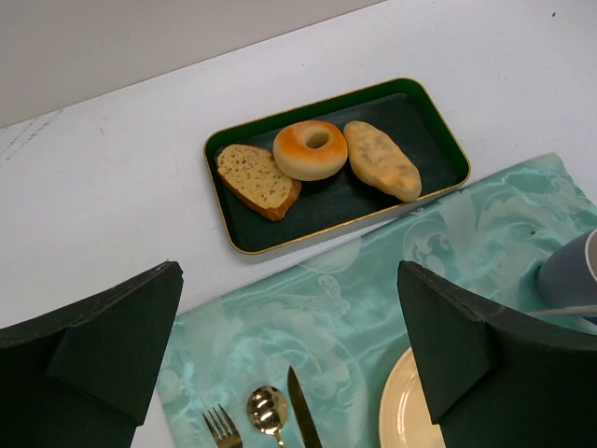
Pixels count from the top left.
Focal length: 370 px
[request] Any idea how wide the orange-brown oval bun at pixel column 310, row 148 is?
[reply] Roughly 90mm.
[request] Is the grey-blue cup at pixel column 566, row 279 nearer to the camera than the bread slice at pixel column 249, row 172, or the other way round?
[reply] The grey-blue cup is closer.
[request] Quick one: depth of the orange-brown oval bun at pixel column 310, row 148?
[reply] 429mm, roughly.
